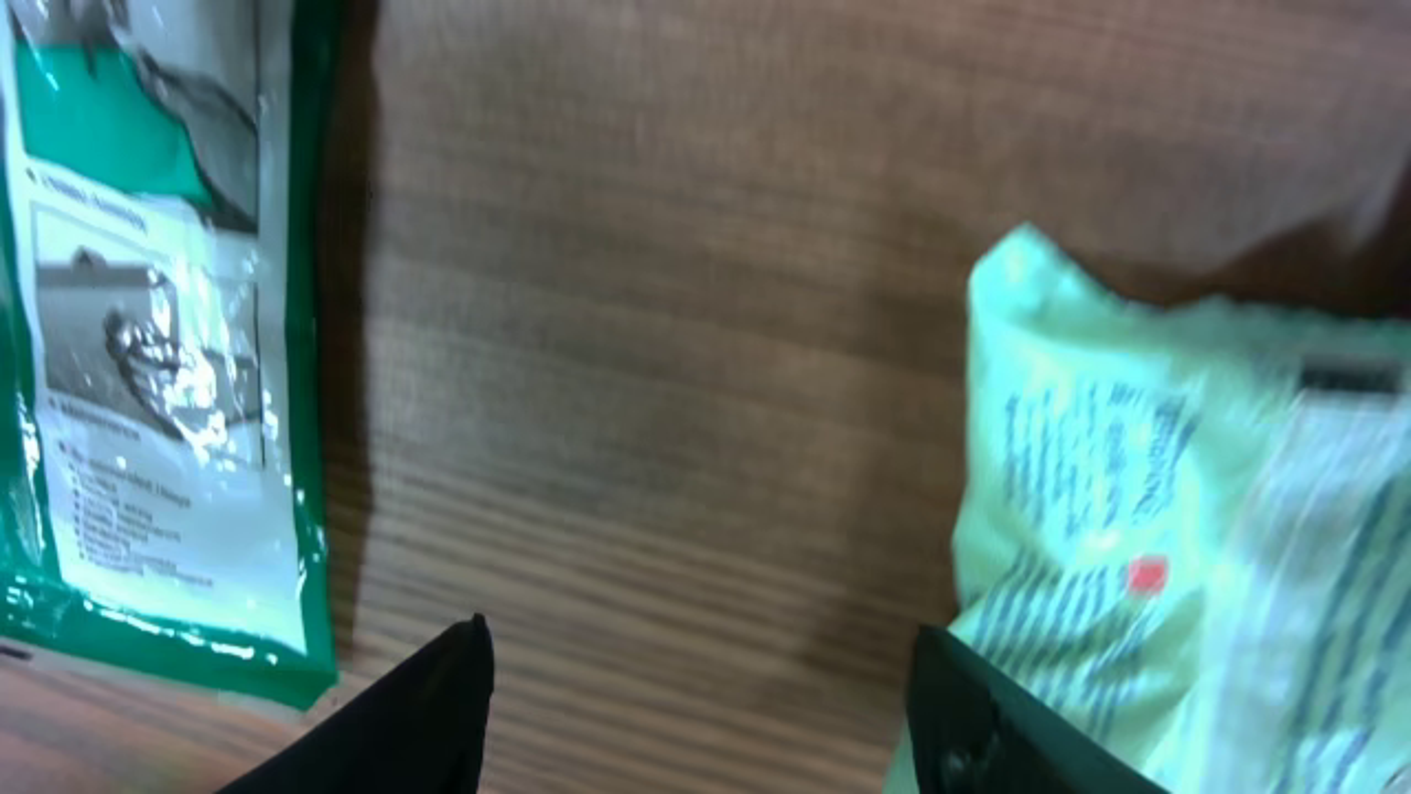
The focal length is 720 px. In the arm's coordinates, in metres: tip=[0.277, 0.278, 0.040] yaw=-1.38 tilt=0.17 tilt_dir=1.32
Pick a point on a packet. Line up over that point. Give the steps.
Packet: at (164, 543)
Spot straight below the gripper: (739, 481)
Gap right in the image ≈ -0.126 m
Gap up in the image ≈ -0.020 m
Image right, in the arm's axes = (cos(yaw), sin(yaw)) = (cos(-1.38), sin(-1.38)) = (0.190, -0.982)
Image up, in the arm's axes = (-sin(yaw), cos(yaw)) = (0.982, 0.190)
Move = gap right × image right + gap up × image up = -0.126 × (0.190, -0.982) + (-0.020) × (0.982, 0.190) = (-0.044, 0.120) m
Goal = tip + move = (0.277, 0.278) + (-0.044, 0.120) = (0.233, 0.398) m
Length of the move = √((-0.044)² + 0.120²) = 0.128 m
Lined up before the move (within 0.02 m)? 0.128 ≥ 0.02, so no
